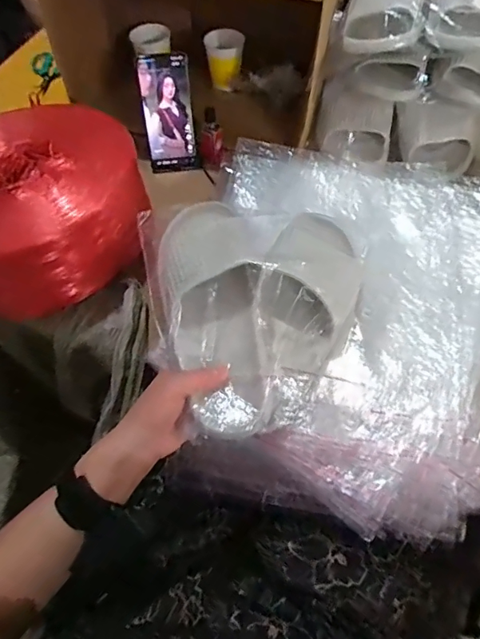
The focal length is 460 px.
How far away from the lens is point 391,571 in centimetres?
51.1

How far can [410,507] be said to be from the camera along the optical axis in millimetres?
453

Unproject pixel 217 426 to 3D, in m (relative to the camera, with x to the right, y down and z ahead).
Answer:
(-0.021, 0.102, 0.439)

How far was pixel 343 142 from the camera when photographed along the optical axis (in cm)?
71.2

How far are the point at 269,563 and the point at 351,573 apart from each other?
3.48 inches

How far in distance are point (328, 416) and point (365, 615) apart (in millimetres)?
209

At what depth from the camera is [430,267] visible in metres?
0.58

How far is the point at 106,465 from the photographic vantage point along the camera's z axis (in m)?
0.43

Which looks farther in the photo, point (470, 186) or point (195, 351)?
point (470, 186)

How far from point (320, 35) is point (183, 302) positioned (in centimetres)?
41.8

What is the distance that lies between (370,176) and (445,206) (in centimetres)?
11.1

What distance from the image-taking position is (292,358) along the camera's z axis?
495 millimetres

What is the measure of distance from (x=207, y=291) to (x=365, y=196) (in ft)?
1.01

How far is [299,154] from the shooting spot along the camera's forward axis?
2.198 feet

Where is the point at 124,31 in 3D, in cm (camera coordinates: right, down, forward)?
(-19.3, -48.4, 75.8)

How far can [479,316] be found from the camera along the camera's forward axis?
54.0cm

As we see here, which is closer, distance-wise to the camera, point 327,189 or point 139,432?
point 139,432

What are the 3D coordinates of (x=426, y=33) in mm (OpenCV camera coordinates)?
(251, -383, 612)

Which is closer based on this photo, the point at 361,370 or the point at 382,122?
the point at 361,370

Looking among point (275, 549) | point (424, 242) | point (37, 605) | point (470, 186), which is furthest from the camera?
point (470, 186)

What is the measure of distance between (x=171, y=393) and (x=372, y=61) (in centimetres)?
57.4

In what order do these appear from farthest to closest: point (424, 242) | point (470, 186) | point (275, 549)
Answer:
point (470, 186), point (424, 242), point (275, 549)

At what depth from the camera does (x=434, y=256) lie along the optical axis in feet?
1.92
